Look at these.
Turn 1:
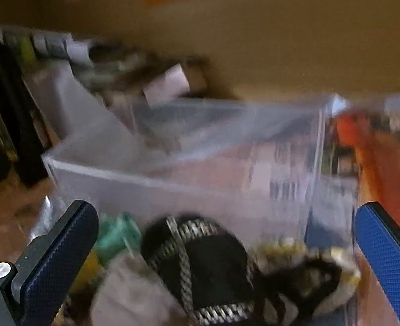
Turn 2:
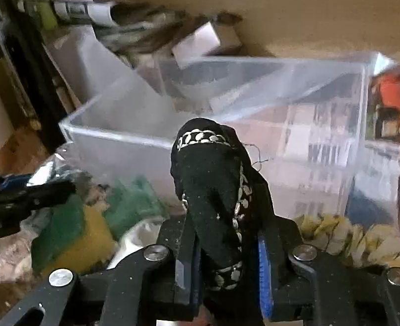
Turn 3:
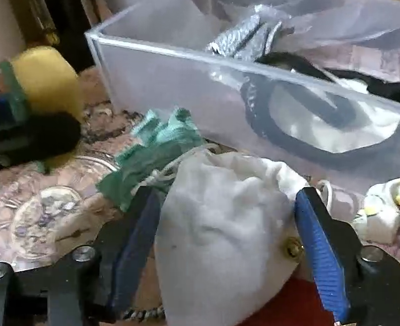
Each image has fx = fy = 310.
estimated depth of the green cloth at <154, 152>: 18.0 centimetres
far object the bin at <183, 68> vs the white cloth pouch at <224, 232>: The bin
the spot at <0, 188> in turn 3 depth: 21.6 centimetres
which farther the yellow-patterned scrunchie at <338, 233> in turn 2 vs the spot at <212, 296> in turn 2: The yellow-patterned scrunchie at <338, 233> in turn 2
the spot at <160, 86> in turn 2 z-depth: 38.2 centimetres
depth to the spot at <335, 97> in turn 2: 29.9 centimetres
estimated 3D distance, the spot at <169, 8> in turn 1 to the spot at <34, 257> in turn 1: 43.5 centimetres
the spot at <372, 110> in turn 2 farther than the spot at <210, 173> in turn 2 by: 20.6 centimetres
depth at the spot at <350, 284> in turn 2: 6.4 centimetres
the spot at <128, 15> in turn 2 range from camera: 38.6 centimetres
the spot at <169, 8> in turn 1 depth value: 42.5 centimetres
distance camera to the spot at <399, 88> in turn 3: 15.2 centimetres
